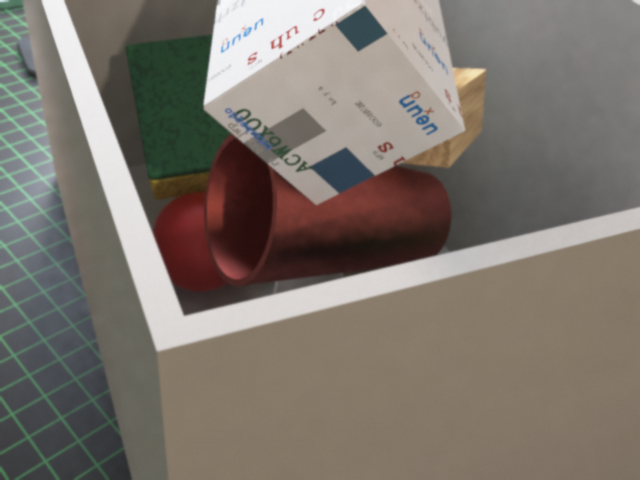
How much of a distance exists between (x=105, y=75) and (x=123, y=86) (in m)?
0.016

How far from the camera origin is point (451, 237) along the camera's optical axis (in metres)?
0.500

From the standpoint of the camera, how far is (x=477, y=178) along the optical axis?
1.496 feet

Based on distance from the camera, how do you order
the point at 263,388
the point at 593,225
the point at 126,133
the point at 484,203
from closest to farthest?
the point at 263,388 → the point at 593,225 → the point at 484,203 → the point at 126,133

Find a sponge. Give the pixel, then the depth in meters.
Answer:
[175, 113], 0.425 meters

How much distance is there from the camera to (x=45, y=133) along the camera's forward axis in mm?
576

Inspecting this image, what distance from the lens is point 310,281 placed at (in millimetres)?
409

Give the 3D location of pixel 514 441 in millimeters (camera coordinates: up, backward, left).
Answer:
(-72, -244, -69)

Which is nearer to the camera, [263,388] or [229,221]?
[263,388]

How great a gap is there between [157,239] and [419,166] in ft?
0.686

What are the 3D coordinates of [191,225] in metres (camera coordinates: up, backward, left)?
(0.009, -0.411, 0.077)

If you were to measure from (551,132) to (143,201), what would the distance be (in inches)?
11.61

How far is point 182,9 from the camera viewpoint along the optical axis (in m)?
0.483

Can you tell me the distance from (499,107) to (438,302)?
283 mm

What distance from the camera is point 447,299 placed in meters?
0.168

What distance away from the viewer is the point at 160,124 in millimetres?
421

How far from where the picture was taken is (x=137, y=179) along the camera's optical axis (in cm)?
53.6

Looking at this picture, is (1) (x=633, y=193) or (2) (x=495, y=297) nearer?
(2) (x=495, y=297)
